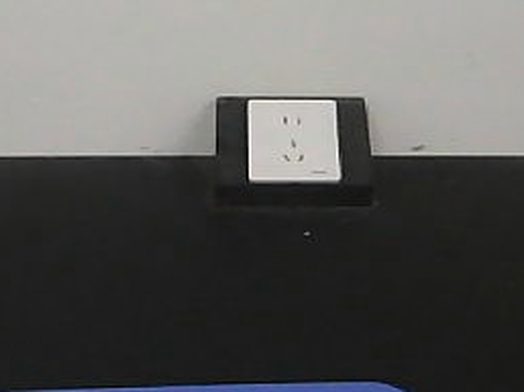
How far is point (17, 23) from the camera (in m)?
0.948
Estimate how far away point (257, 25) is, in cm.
95.8
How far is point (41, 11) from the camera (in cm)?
94.3
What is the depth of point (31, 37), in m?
0.957
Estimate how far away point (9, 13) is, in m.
0.941
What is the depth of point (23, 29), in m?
0.952
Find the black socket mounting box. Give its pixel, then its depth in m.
(233, 184), 0.925 m
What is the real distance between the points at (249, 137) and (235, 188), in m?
0.050
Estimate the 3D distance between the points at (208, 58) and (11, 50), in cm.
18.9
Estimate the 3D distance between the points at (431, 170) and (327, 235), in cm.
16.1
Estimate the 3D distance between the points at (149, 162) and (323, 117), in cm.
18.5
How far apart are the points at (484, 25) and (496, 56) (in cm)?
3.5
